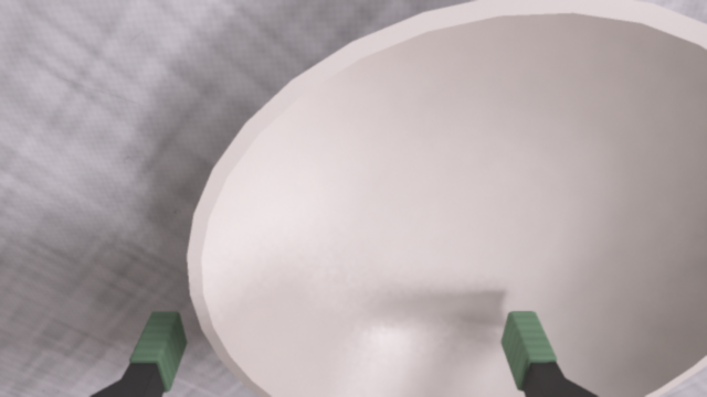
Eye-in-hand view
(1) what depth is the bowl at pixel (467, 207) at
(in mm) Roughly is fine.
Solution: 128
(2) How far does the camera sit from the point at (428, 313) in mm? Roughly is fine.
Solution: 152
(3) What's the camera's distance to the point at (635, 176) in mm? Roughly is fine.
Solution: 117
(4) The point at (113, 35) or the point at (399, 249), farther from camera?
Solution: point at (399, 249)
